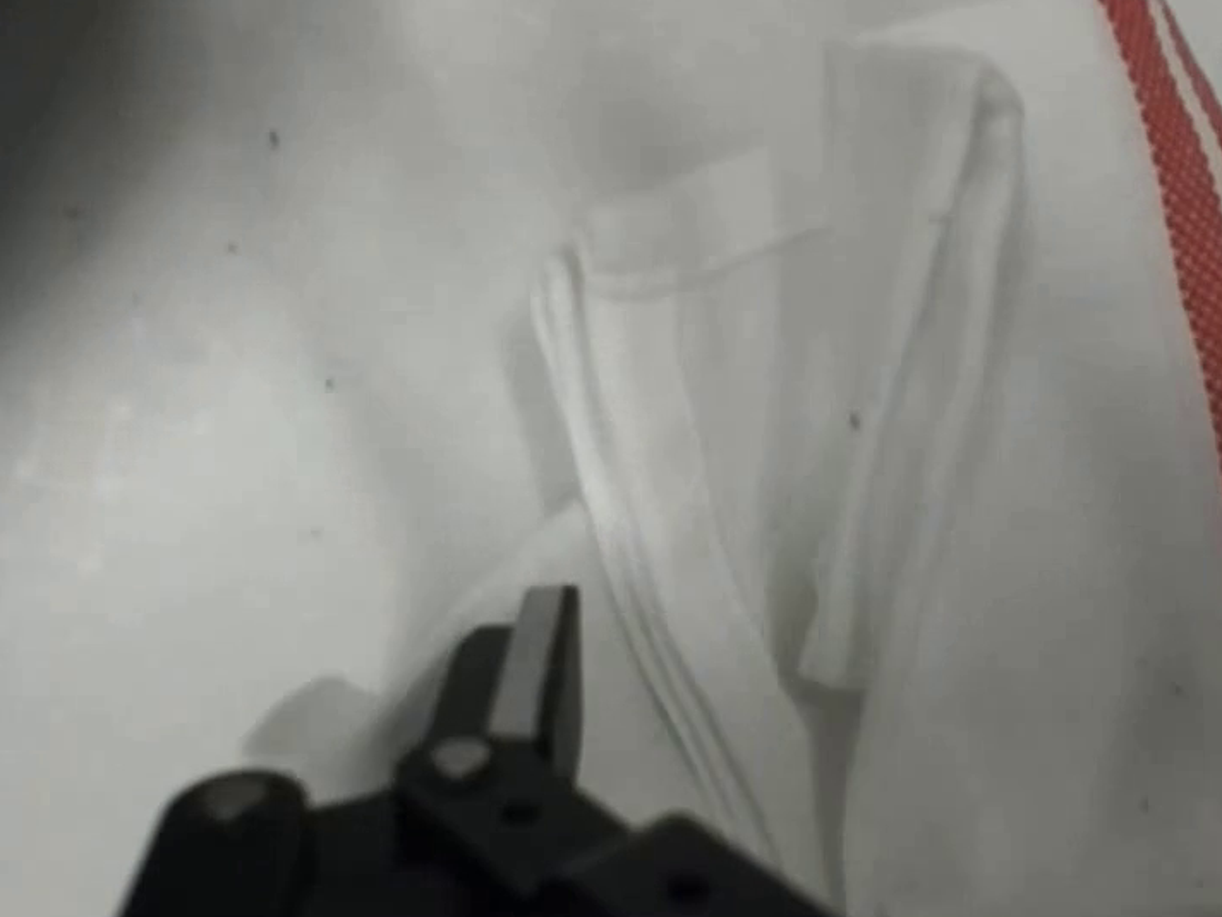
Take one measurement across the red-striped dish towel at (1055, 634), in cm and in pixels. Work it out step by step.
True span ≈ 12.5 cm
Opposite edges: (808, 157), (1199, 912)
Apparent span = √((1199 − 808)² + (912 − 157)²) = 850 px
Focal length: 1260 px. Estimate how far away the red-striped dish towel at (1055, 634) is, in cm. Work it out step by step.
Distance from the camera = focal length × true span / apparent span = 1260 × 12.5 / 850 = 18.5 cm
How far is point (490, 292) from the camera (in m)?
0.198
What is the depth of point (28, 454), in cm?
18.9
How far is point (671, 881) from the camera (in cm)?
9.1
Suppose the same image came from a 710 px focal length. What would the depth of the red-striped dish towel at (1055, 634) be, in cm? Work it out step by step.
Distance from the camera = focal length × true span / apparent span = 710 × 12.5 / 850 = 10.4 cm
